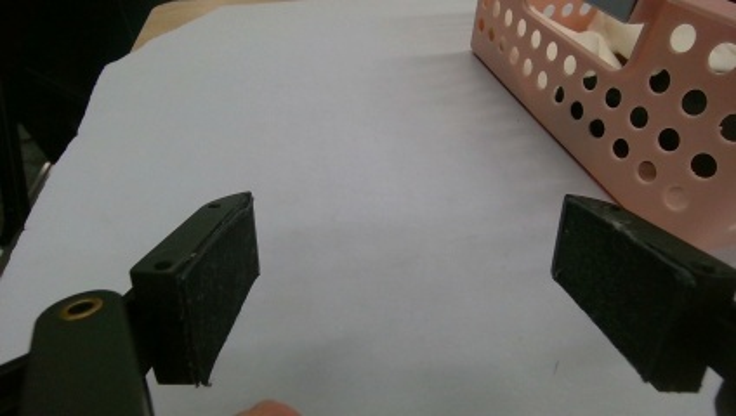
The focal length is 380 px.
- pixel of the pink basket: <625, 113>
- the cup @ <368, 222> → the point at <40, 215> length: no cup in this image
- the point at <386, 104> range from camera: 22 cm
